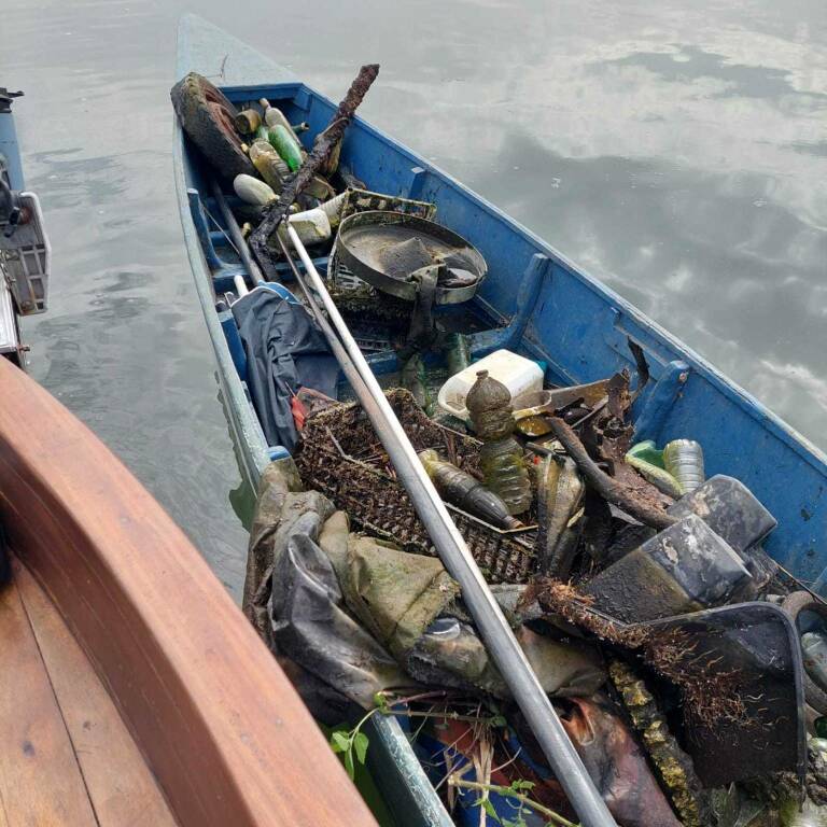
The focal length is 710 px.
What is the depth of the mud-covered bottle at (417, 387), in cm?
436.3
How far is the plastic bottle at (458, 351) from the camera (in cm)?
445.9
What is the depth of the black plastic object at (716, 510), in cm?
250.0
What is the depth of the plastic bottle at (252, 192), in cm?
567.8
